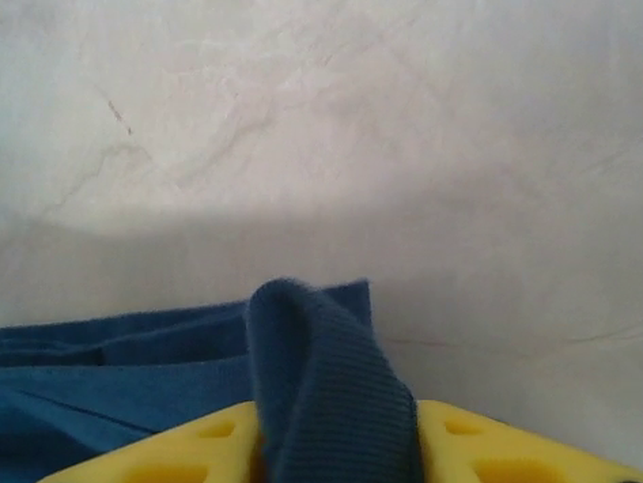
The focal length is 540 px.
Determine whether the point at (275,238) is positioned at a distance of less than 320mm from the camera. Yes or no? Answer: yes
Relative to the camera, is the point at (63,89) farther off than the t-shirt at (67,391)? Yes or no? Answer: yes
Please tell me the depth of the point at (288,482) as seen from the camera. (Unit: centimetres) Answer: About 7.0cm.
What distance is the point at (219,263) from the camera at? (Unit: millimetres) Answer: The depth is 163mm.
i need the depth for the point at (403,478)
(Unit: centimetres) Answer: That's 7.8cm.
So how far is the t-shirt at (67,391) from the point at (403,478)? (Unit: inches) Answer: Around 4.4in.
